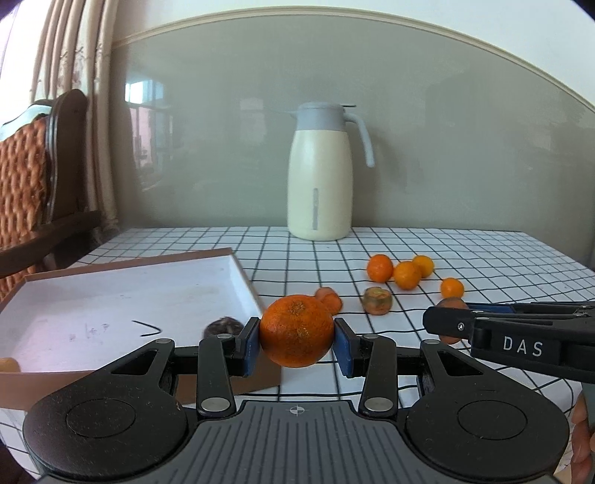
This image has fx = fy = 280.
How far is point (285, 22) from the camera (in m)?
0.505
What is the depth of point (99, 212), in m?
0.601
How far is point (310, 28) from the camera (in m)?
0.510
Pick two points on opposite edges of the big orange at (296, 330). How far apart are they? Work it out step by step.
Physical size ≈ 3.7 cm
Opposite edges: (295, 295), (298, 368)
Apparent size = √((298 - 295)² + (368 - 295)²) = 73 px
